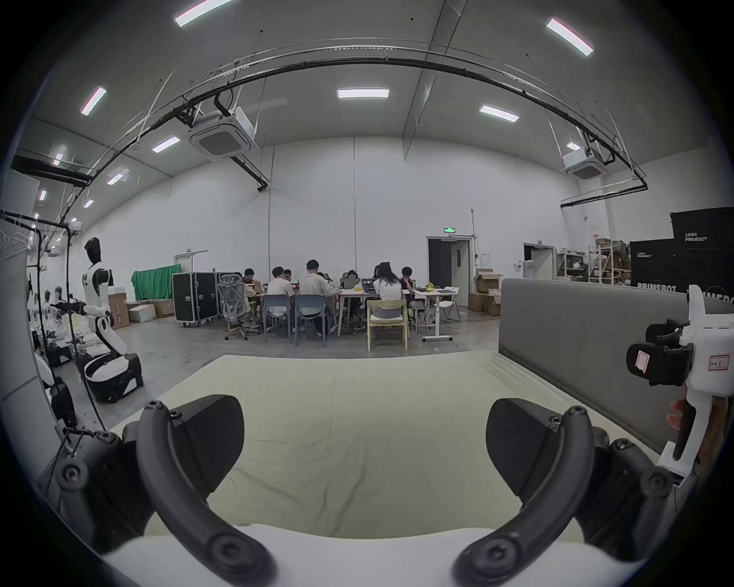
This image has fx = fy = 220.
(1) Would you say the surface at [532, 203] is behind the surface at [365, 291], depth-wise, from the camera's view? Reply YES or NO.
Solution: YES
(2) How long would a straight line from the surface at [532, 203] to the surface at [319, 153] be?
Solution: Close to 7.66 m.
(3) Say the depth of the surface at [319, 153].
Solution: 5.69 m from the camera.
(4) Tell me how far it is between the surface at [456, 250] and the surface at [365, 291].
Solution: I get 4.50 m.
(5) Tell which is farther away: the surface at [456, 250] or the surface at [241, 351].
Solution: My answer is the surface at [456, 250].
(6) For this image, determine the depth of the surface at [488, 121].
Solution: Somewhere near 4.33 m.
